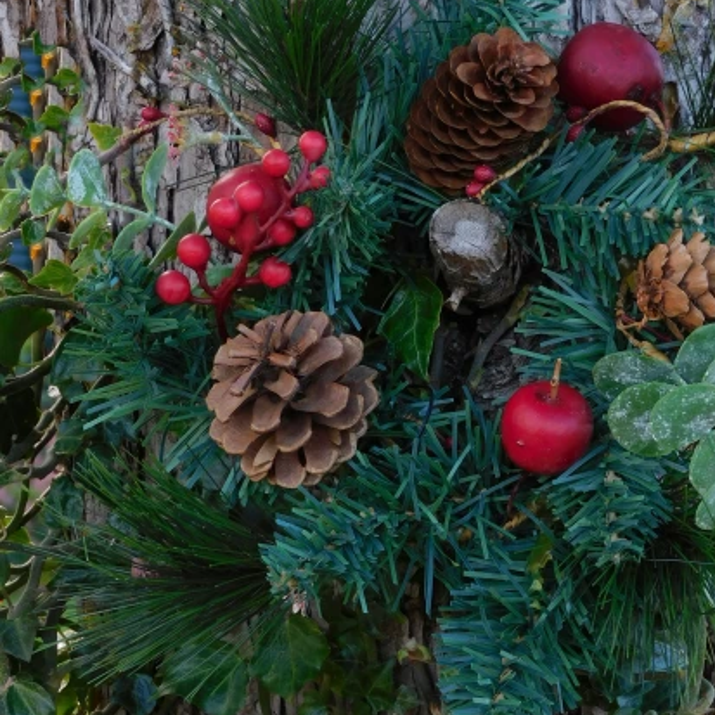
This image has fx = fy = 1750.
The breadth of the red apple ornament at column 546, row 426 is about 3 centimeters.
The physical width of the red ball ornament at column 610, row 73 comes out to 4 centimeters.
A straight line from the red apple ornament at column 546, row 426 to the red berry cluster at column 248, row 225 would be 13 centimeters long.
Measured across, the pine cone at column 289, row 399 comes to 6 centimeters.
